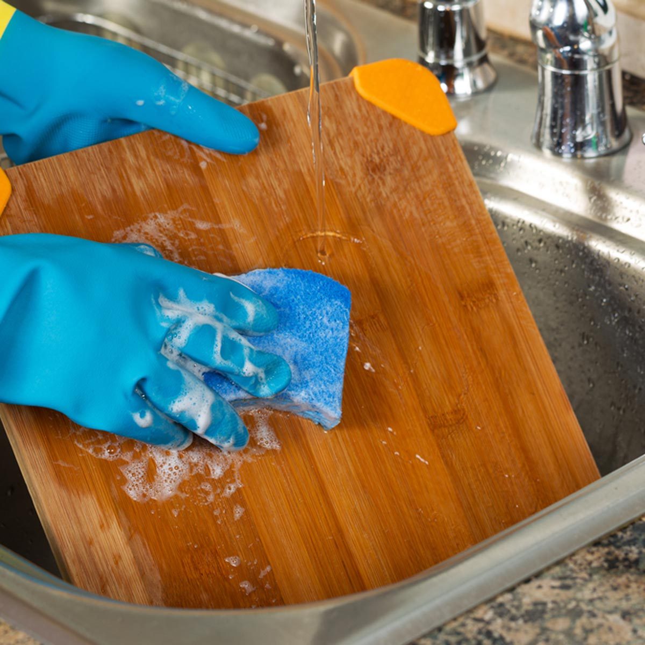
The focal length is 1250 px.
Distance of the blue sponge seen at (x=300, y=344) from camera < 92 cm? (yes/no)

yes

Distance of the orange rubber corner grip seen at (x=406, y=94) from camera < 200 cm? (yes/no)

yes

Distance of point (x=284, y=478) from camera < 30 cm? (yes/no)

no

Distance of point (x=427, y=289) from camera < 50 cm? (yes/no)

no

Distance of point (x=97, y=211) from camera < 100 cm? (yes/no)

yes

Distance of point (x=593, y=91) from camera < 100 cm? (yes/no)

yes

